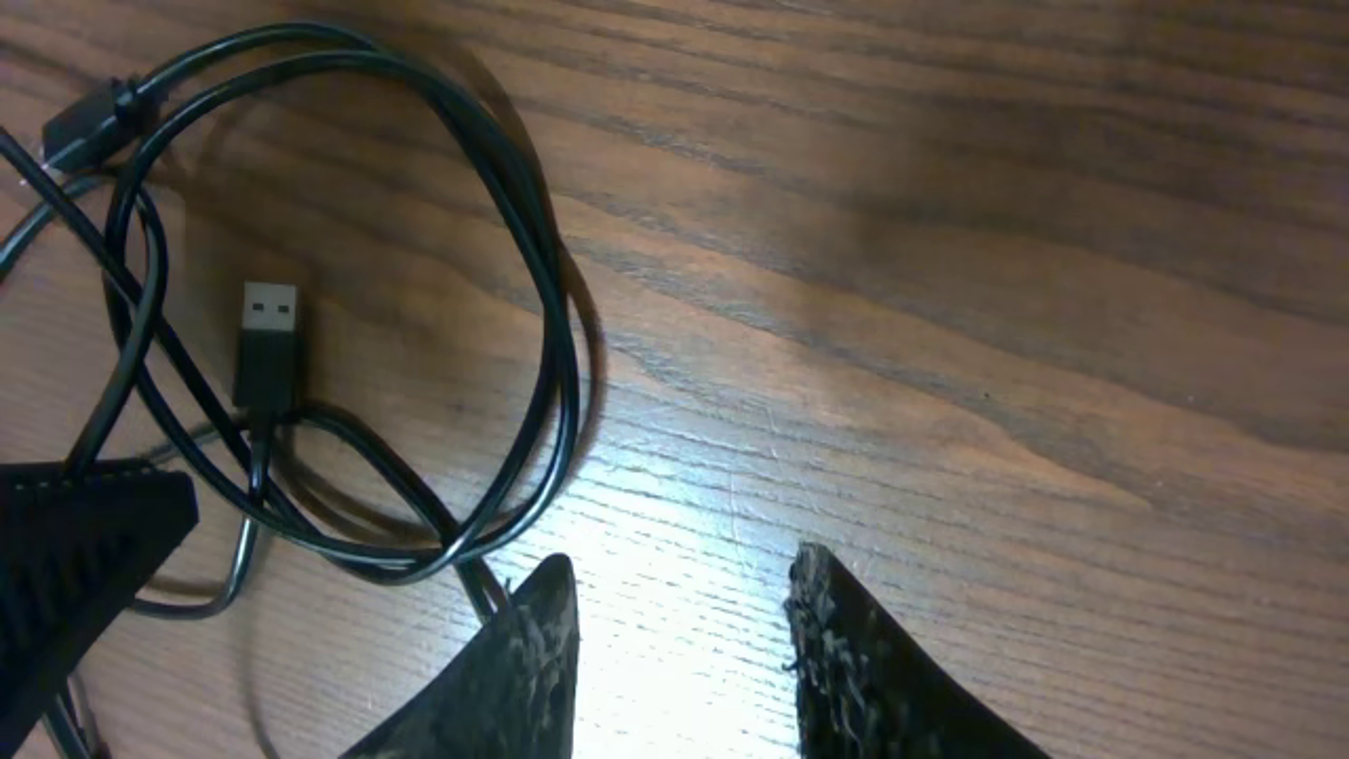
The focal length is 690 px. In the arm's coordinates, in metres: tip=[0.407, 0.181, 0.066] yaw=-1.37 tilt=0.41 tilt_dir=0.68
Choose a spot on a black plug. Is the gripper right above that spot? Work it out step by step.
Black plug: at (106, 119)
Spot straight below the gripper: (730, 500)
Gap right in the picture ≈ -0.168 m
Gap up in the picture ≈ 0.097 m
Picture right, in the arm's axes = (cos(yaw), sin(yaw)) = (cos(-1.37), sin(-1.37)) = (0.199, -0.980)
Picture up, in the arm's axes = (-sin(yaw), cos(yaw)) = (0.980, 0.199)
Move = gap right × picture right + gap up × picture up = -0.168 × (0.199, -0.980) + 0.097 × (0.980, 0.199) = (0.062, 0.184) m
Target = tip + move = (0.407, 0.181) + (0.062, 0.184) = (0.469, 0.365) m
Length of the move = √(0.062² + 0.184²) = 0.194 m
Lined up (within 0.02 m)? 0.194 ≥ 0.02, so no
